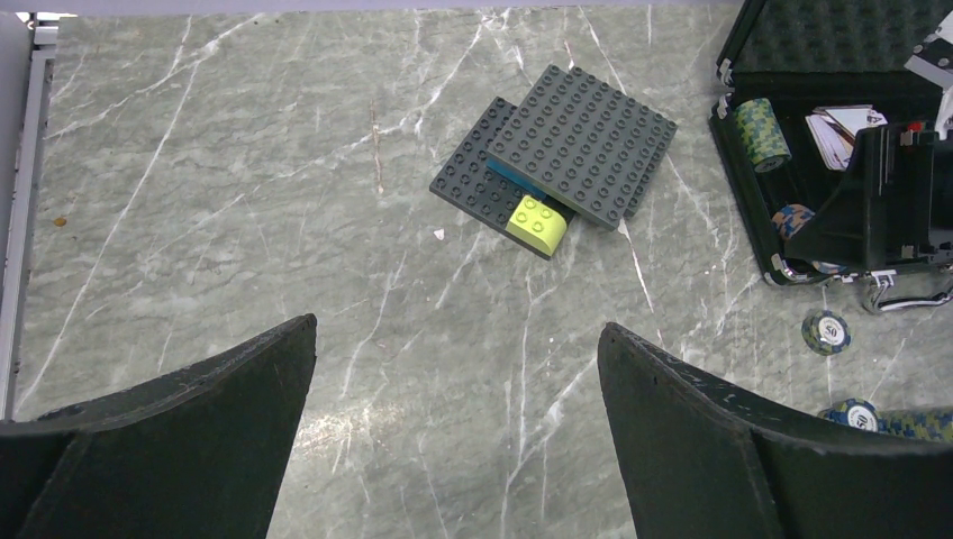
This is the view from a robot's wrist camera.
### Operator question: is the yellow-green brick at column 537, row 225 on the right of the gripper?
yep

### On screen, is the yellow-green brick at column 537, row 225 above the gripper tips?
Yep.

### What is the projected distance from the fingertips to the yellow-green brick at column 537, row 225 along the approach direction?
Close to 22 cm.

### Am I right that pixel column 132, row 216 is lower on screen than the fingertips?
Nope.

